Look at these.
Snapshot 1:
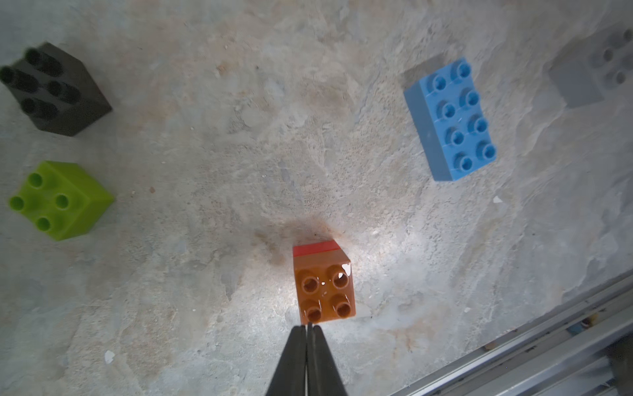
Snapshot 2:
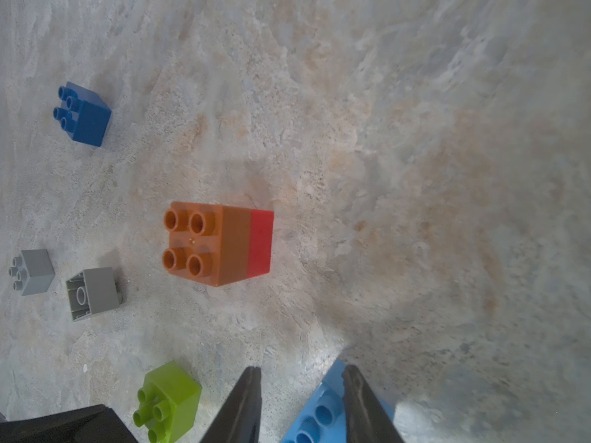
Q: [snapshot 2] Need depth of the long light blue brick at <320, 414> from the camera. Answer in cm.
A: ~9.7 centimeters
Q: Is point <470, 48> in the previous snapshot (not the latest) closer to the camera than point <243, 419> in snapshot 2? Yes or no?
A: no
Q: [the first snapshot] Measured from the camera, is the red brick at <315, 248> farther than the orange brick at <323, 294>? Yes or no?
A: yes
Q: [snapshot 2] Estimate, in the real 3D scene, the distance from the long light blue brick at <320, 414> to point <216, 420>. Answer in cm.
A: ~5.1 centimeters
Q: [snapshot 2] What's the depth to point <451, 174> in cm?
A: ~9.7 centimeters
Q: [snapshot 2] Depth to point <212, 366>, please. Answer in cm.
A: ~15.7 centimeters
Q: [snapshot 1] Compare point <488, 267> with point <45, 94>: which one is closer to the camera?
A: point <45, 94>
